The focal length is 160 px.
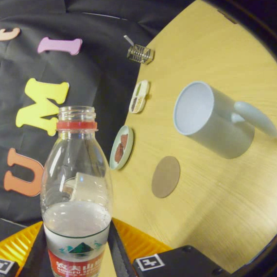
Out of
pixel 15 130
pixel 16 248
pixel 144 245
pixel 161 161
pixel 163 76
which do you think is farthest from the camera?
pixel 15 130

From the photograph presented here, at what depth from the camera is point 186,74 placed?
0.436 meters

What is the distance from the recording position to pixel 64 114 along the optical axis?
0.098 meters

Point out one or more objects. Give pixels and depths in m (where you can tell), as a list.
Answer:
- wooden table (225, 211)
- white cup (213, 121)
- clear plastic bottle (77, 196)
- small dish (121, 147)
- round brown coaster (165, 176): 0.381 m
- small wire holder (138, 53)

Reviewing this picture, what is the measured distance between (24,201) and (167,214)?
3.114 feet

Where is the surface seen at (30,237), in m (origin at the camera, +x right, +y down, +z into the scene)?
(-0.069, 0.081, 0.071)

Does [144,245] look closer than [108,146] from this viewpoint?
Yes

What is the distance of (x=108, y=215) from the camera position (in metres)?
0.101

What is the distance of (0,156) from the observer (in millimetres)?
716

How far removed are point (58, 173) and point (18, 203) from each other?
3.509ft

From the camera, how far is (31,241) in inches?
2.66

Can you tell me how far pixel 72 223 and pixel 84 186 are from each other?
0.100 feet

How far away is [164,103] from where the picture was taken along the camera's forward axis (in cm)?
53.8

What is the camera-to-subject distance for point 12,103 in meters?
0.738

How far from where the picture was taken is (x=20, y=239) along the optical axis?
0.212 feet

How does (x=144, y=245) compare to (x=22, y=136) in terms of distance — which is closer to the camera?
(x=144, y=245)

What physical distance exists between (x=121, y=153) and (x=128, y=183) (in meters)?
0.166

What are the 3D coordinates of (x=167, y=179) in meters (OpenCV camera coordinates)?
(0.076, 0.108, 0.369)
